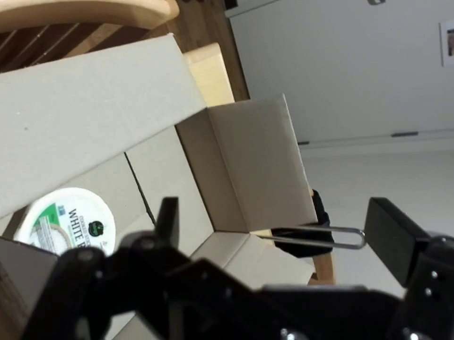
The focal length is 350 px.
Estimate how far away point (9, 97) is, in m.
0.375
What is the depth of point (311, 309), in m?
0.088
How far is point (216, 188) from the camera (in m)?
0.696
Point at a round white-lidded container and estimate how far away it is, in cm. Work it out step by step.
Location: (68, 222)
Opposite edges: (23, 219), (114, 222)
Apparent size = √((114 − 23)² + (222 − 219)²) = 91 px
True size ≈ 12.4 cm
Distance from the camera = focal length × true size ÷ apparent size = 350 × 12.4 ÷ 91 = 47.7 cm
